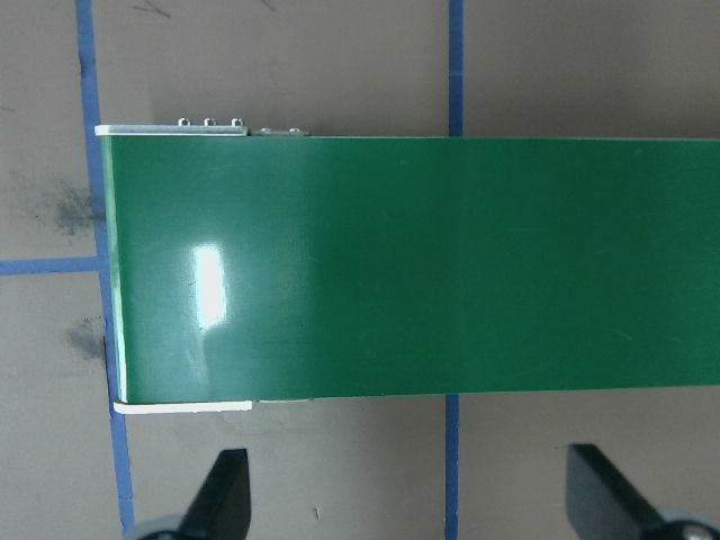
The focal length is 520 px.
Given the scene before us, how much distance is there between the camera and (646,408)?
39.9cm

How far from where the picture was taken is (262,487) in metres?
0.39

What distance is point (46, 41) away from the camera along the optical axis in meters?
0.33

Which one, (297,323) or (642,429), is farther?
(642,429)

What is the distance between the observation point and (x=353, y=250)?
297 mm

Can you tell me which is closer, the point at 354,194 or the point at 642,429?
the point at 354,194

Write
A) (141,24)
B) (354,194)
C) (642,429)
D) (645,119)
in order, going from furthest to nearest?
(642,429), (645,119), (141,24), (354,194)

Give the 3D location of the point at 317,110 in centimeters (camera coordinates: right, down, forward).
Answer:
(-3.3, -10.6, 35.2)

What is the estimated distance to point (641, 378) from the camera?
316 millimetres

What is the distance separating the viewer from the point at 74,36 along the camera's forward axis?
33.5 centimetres

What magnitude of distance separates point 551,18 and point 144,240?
0.30 meters

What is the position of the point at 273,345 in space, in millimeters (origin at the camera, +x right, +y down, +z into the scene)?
(-53, 45, 299)

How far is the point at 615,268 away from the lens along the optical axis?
1.015 feet

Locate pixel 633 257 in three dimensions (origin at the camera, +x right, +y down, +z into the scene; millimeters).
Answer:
(159, -6, 310)

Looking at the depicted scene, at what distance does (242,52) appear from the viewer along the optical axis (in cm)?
34.4

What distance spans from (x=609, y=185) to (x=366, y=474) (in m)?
0.26

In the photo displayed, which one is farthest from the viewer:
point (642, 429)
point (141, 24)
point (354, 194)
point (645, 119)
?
point (642, 429)

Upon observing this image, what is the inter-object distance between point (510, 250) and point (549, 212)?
0.03 metres

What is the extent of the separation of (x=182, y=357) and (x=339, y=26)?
0.23 meters

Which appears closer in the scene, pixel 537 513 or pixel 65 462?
pixel 65 462

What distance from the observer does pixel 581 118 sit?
367 mm

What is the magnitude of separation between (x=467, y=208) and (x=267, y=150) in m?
0.12

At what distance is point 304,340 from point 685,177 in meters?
0.24
